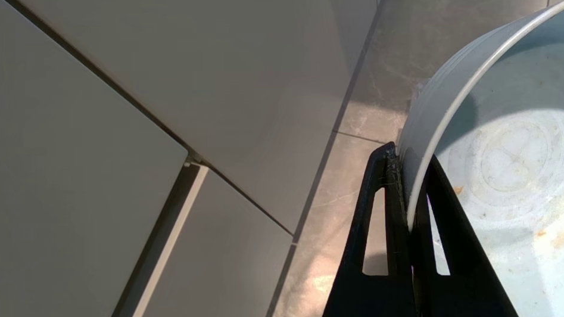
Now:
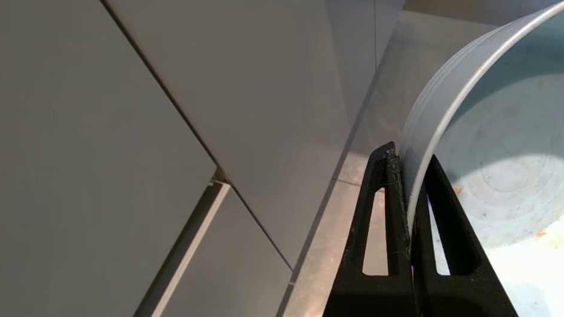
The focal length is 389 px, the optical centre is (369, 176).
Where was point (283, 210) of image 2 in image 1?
[277, 177]
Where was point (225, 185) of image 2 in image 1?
[203, 167]
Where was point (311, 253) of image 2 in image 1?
[312, 211]
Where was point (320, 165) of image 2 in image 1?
[317, 121]
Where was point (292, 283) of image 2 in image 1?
[294, 243]
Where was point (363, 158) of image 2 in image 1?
[365, 108]
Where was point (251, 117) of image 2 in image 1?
[227, 82]
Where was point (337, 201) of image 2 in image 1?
[339, 155]
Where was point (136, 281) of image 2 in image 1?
[100, 291]
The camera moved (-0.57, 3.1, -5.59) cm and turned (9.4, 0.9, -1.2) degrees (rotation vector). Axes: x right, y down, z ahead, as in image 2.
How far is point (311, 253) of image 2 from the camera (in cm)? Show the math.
Match in image 1: (312, 211)
Lens distortion: small
Without the rotation = (312, 211) rotated by (-9.4, -0.9, 1.2) degrees = (303, 276)
Disparity in y = 276 - 253 = 23 px
Pixels from centre = 276 - 176 = 100 px
Depth = (focal length × move down - pixels from centre × move ahead) / disparity = (389 × 3.1 - 100 × (-5.59)) / 23 = (1205.9 - (-559)) / 23 = 1764.9 / 23 = 76.7 cm
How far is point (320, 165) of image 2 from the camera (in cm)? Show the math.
Match in image 1: (317, 121)
Lens distortion: small
Without the rotation = (317, 121) rotated by (-9.4, -0.9, 1.2) degrees = (312, 184)
Disparity in y = 184 - 165 = 19 px
Pixels from centre = 184 - 176 = 8 px
Depth = (focal length × move down - pixels from centre × move ahead) / disparity = (389 × 3.1 - 8 × (-5.59)) / 19 = (1205.9 - (-44.72)) / 19 = 1250.62 / 19 = 65.8 cm
